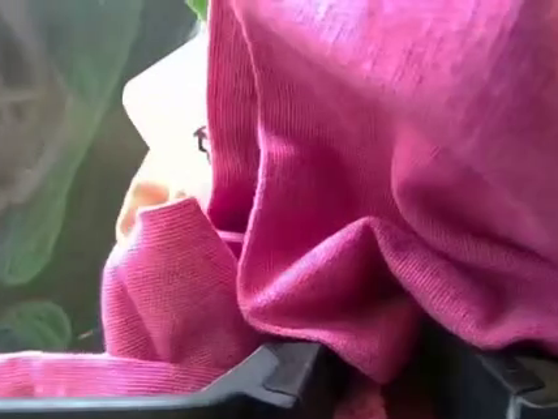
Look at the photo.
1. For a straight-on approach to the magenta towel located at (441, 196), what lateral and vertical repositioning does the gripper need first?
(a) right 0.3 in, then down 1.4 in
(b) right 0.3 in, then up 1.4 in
b
